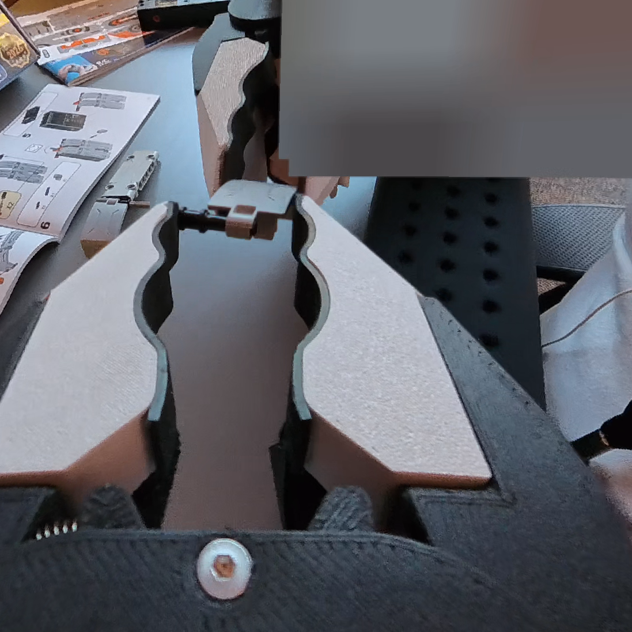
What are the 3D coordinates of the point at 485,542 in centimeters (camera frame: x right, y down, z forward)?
(1.9, 2.6, 6.5)

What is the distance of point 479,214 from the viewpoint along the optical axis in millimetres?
310

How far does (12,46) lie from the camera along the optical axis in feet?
1.175

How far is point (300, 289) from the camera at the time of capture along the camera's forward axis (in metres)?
0.109

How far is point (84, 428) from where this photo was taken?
68mm

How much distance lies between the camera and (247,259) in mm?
309

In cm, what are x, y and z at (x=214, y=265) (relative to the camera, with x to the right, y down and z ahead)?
(-7.0, -3.6, 30.5)

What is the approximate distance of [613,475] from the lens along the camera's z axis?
0.802 feet

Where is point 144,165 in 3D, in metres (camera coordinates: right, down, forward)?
(-0.133, -0.118, 0.331)

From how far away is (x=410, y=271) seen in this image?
28.5cm

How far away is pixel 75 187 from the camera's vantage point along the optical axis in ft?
1.059

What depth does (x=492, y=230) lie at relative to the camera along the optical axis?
0.995 ft
